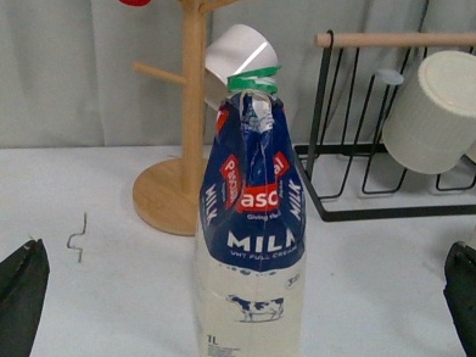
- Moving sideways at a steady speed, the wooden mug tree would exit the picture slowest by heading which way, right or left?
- Right
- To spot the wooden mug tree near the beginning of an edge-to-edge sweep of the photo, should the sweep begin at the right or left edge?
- Left
